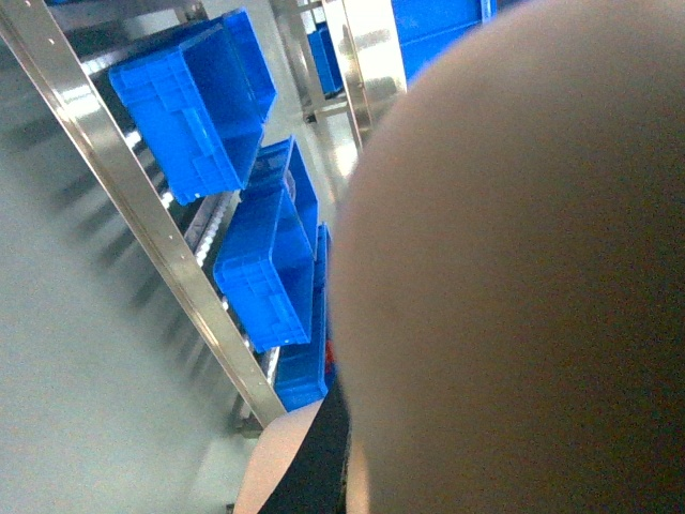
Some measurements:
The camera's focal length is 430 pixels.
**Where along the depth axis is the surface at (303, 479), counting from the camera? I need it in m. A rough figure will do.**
~0.07 m

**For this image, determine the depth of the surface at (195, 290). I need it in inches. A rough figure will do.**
~41 in

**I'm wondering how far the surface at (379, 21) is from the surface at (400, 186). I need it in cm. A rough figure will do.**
~75 cm

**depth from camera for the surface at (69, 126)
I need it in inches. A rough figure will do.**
~31 in

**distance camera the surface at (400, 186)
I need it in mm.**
~54 mm

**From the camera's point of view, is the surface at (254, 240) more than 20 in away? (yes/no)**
yes

